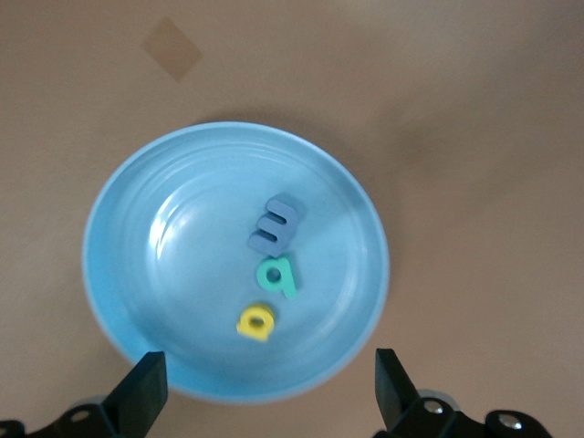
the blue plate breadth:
0.196 m
